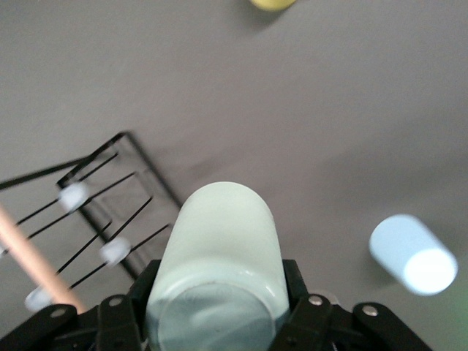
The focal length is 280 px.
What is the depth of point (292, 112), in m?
0.368
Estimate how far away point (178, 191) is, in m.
0.402
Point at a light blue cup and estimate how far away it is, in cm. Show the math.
Pixel: (412, 254)
Endpoints: (392, 276), (434, 234)
Size in the image = √((434 - 392)² + (276 - 234)²) = 59 px
True size ≈ 7.1 cm
Distance = focal length · true size / size in the image = 280 · 7.1 / 59 = 33.7 cm
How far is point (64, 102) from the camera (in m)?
0.383
